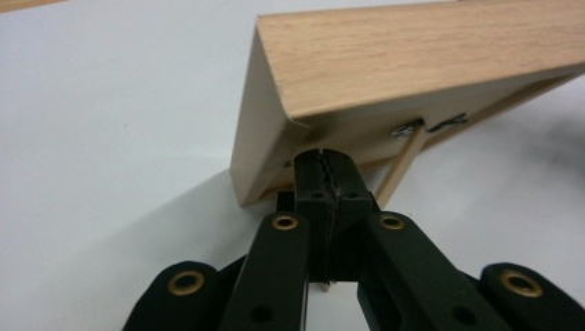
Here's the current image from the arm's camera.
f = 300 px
The 3D distance between the point at <94, 228> and the point at <61, 193> comes to 32 millimeters.
From the camera's viewpoint, the farther of the point at <181, 171> and the point at <501, 69> is the point at <181, 171>.
Of the point at <184, 175> and the point at <580, 184>, the one sitting further away is the point at <580, 184>.
distance from the point at <529, 246> to the point at <184, 175> is roughly 209 millimeters
The vector from the point at <580, 184> to the point at <501, 69> has a length of 192 millimeters.
The depth of the point at <529, 246> is 175 millimeters.
From the viewpoint of this photo, the point at <94, 228> is 156 millimeters away.
